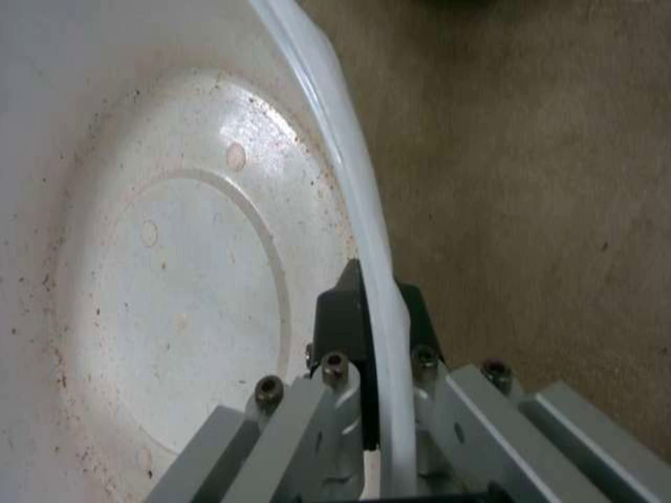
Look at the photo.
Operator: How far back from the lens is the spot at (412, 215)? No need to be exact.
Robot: The spot at (412, 215) sits about 29 inches away.
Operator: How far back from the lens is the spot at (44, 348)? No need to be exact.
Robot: The spot at (44, 348) sits about 7 inches away.
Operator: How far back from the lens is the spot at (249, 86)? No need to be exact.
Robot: The spot at (249, 86) sits about 7 inches away.
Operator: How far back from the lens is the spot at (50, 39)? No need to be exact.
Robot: The spot at (50, 39) sits about 6 inches away.
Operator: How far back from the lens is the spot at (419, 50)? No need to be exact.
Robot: The spot at (419, 50) sits about 27 inches away.
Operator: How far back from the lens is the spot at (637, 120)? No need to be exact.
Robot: The spot at (637, 120) sits about 22 inches away.
